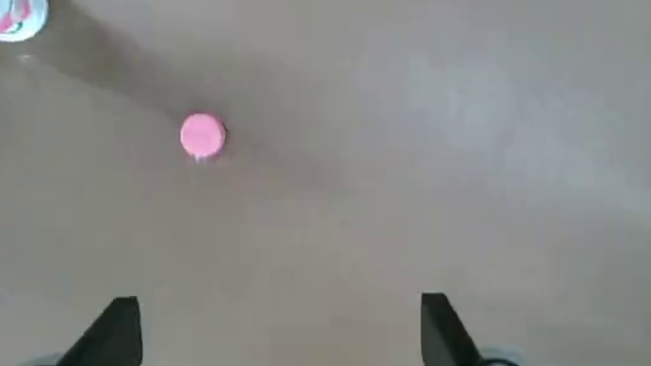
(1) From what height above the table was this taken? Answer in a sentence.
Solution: It's 434 mm up.
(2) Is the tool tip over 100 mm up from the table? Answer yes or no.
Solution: yes
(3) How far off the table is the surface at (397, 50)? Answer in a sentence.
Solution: It's 0 mm up.
